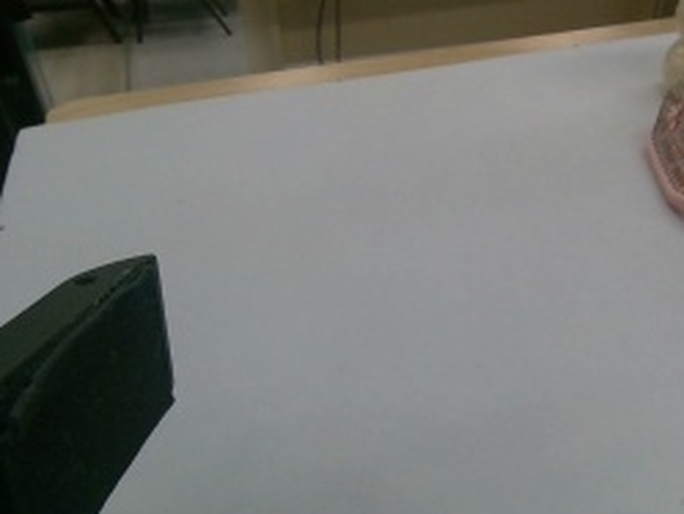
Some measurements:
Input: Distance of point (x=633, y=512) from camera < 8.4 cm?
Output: No.
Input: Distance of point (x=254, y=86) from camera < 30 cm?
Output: No.
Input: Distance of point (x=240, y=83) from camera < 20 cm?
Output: No.
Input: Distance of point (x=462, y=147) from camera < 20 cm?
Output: No.
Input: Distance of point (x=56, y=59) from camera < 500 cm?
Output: Yes.
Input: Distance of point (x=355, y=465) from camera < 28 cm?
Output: Yes.
